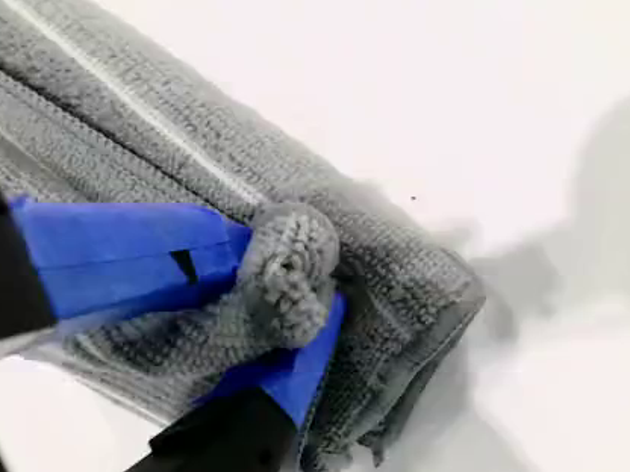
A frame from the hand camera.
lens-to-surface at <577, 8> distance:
13.1 cm
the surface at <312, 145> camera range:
16.4 cm
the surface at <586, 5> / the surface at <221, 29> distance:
8.3 cm
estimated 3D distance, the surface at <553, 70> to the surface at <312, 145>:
5.8 cm
